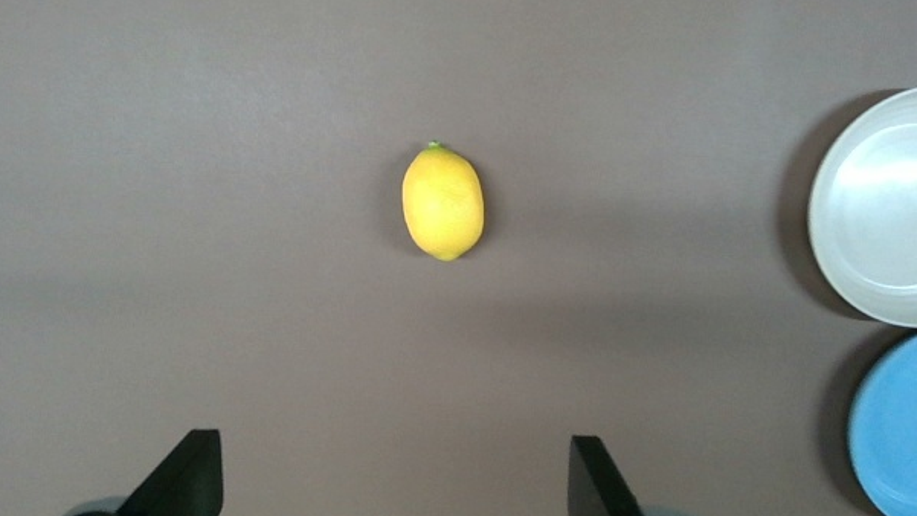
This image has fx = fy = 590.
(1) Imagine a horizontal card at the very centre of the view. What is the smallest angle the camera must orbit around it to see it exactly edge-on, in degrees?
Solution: 80
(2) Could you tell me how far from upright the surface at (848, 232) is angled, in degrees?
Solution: 86
